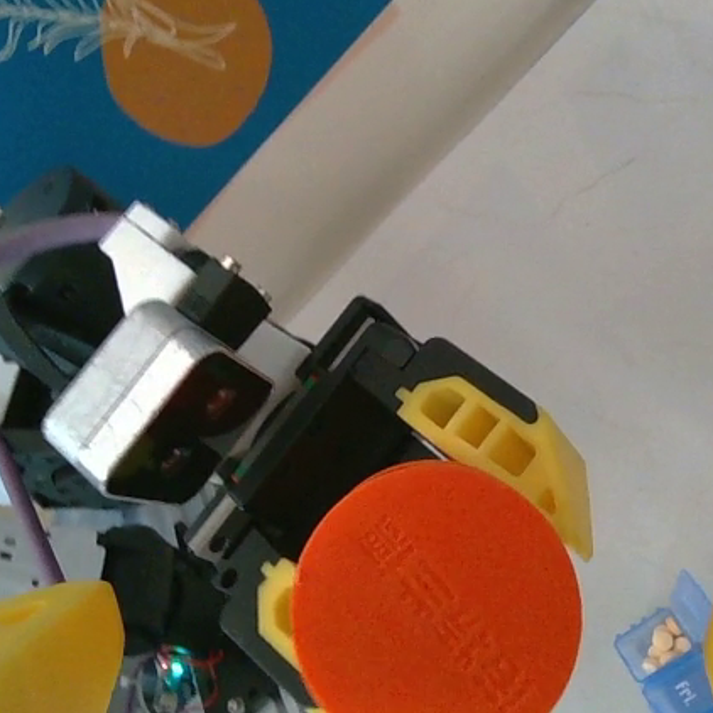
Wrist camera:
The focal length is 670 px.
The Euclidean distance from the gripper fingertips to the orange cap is 0.015 metres.
